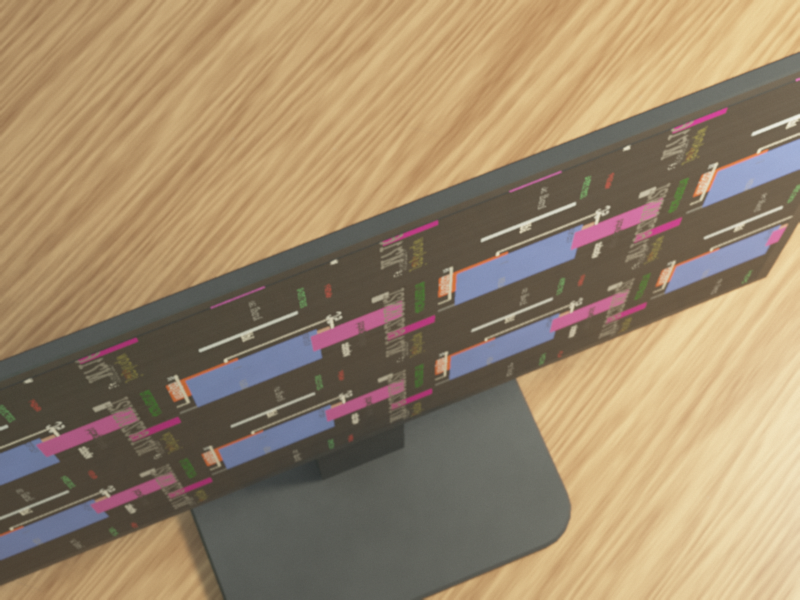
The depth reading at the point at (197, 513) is 104 cm.
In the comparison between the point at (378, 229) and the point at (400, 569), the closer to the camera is the point at (378, 229).
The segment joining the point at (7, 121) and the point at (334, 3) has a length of 24 cm.
